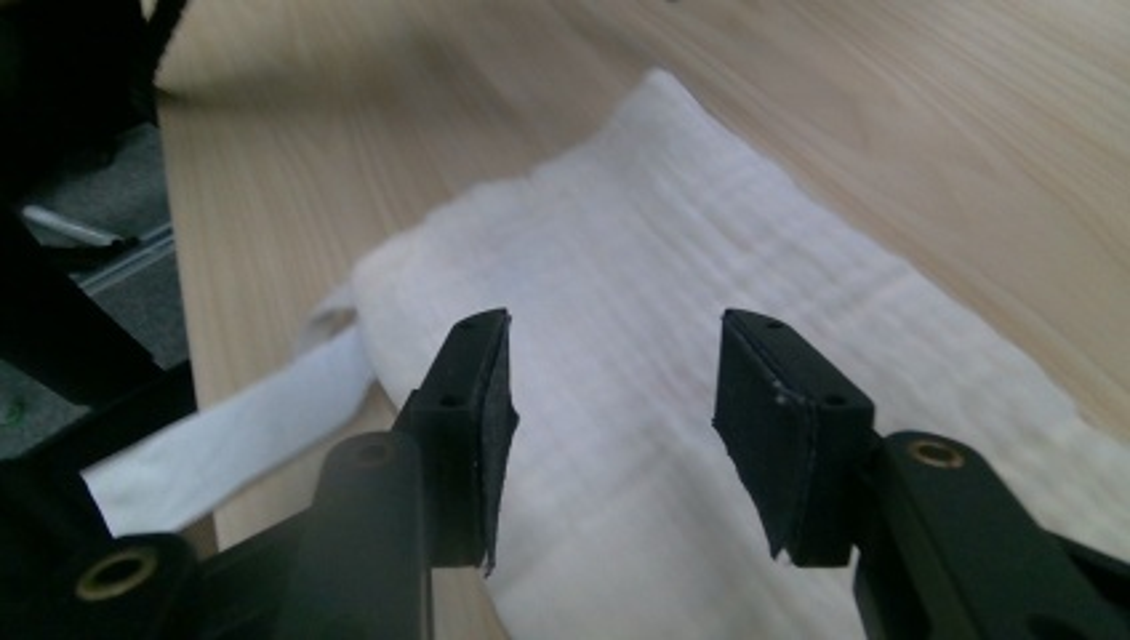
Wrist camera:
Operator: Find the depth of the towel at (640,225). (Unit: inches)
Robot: Its depth is about 7.6 in.
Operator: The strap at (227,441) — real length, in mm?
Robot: Maybe 93 mm.
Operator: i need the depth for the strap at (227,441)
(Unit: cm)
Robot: Roughly 18.2 cm.
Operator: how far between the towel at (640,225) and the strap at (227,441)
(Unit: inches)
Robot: About 5.9 in.
